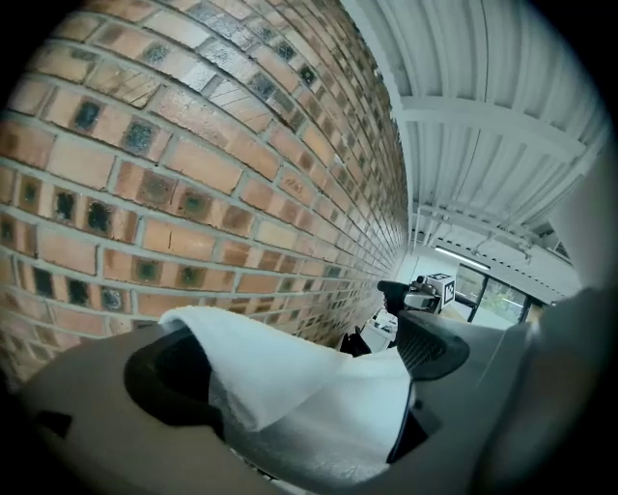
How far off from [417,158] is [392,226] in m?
0.94

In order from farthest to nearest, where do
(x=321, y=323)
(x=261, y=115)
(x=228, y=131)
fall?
(x=321, y=323)
(x=261, y=115)
(x=228, y=131)

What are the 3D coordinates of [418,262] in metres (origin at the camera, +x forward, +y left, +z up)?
(3.068, -2.731, -0.425)

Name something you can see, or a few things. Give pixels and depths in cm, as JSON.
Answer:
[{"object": "shared brick wall", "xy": [194, 146], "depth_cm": 15.6}]

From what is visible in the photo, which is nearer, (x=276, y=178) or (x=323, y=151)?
(x=276, y=178)

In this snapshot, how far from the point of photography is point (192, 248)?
0.20 metres

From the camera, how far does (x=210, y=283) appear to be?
243mm

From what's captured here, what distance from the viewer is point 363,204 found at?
1.929ft

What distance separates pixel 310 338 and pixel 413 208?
212.9cm

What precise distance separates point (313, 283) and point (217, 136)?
18.66 inches

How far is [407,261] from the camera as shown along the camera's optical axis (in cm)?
323.7

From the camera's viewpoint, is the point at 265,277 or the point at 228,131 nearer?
the point at 228,131

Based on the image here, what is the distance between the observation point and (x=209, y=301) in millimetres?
247

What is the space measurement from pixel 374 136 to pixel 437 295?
60.7 cm

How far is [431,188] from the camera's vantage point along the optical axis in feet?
5.06

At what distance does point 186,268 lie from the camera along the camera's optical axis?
0.667 ft

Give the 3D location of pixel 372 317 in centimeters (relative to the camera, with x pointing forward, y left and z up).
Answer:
(217.9, -108.5, -121.3)

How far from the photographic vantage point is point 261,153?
232 mm
